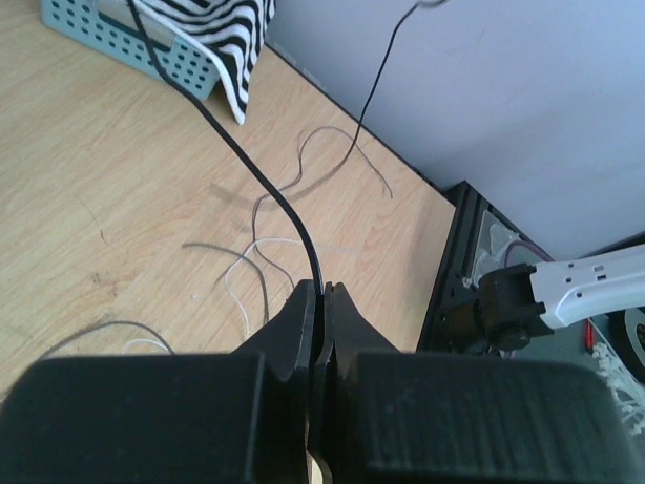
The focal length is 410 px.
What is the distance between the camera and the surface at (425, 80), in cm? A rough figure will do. 66 centimetres
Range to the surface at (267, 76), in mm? 614 millimetres
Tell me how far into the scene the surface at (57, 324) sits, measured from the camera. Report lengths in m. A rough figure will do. 0.34 metres
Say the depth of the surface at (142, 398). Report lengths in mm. 32 millimetres
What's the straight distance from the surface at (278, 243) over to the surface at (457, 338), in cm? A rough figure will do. 26 centimetres
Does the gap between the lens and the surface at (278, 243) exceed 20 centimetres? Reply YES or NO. YES
